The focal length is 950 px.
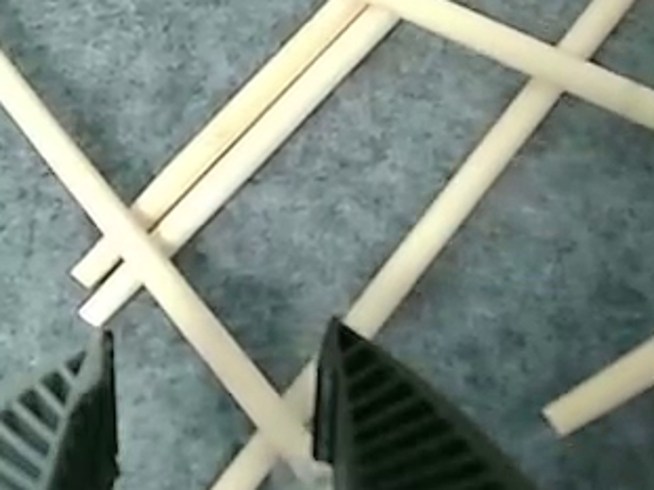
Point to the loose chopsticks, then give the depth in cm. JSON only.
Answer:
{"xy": [530, 114], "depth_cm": 16.5}

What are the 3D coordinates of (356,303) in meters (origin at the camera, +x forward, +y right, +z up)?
(0.162, 0.005, -0.010)

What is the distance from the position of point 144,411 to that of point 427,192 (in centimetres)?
6.1

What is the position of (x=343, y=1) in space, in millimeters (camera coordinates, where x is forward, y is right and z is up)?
(169, 3, 43)

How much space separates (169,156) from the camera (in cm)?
16.6

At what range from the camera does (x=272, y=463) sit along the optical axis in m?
0.154

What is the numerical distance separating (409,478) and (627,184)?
8.3cm

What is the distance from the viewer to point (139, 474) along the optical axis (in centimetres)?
15.7

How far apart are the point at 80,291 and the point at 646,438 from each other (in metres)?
0.094

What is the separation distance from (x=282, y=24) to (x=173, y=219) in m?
0.041

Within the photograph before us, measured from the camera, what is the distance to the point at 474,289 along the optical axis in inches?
6.36

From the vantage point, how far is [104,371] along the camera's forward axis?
0.116 meters

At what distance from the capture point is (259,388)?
0.154m

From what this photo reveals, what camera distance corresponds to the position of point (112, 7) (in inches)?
6.73

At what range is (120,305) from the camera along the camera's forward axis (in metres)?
0.160
